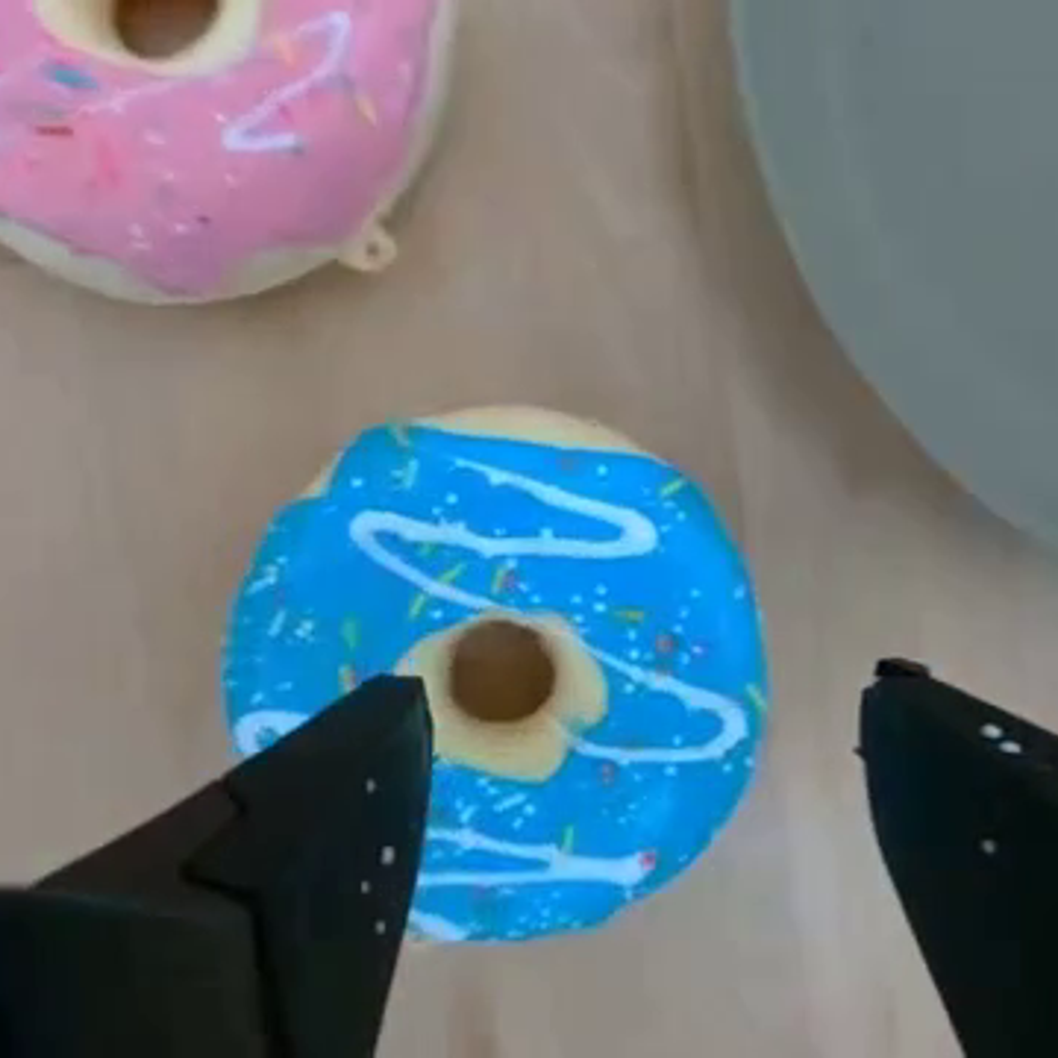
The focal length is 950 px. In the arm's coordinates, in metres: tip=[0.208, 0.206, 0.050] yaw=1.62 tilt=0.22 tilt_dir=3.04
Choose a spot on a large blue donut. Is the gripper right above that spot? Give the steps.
Large blue donut: pixel (498, 677)
Spot straight below the gripper: (621, 634)
Offset right in the picture ≈ -0.019 m
Offset up in the picture ≈ -0.010 m
Picture right, in the arm's axes = (cos(yaw), sin(yaw)) = (cos(1.62), sin(1.62)) = (-0.049, 0.999)
Picture up, in the arm's axes = (-sin(yaw), cos(yaw)) = (-0.999, -0.049)
Move = offset right × picture right + offset up × picture up = -0.019 × (-0.049, 0.999) + (-0.010) × (-0.999, -0.049) = (0.011, -0.018) m
Goal = tip + move = (0.208, 0.206) + (0.011, -0.018) = (0.219, 0.188) m
Length of the move = √(0.011² + (-0.018)²) = 0.021 m
Lined up (within 0.02 m)? 0.021 ≥ 0.02, so no
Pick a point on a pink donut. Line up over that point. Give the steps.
Pink donut: pixel (154, 119)
Spot straight below the gripper: (621, 634)
Offset right in the picture ≈ -0.064 m
Offset up in the picture ≈ 0.070 m
Picture right, in the arm's axes = (cos(yaw), sin(yaw)) = (cos(1.62), sin(1.62)) = (-0.049, 0.999)
Picture up, in the arm's axes = (-sin(yaw), cos(yaw)) = (-0.999, -0.049)
Move = offset right × picture right + offset up × picture up = -0.064 × (-0.049, 0.999) + 0.070 × (-0.999, -0.049) = (-0.067, -0.067) m
Goal = tip + move = (0.208, 0.206) + (-0.067, -0.067) = (0.141, 0.139) m
Length of the move = √((-0.067)² + (-0.067)²) = 0.095 m
Already lined up (within 0.02 m)? 0.095 ≥ 0.02, so no
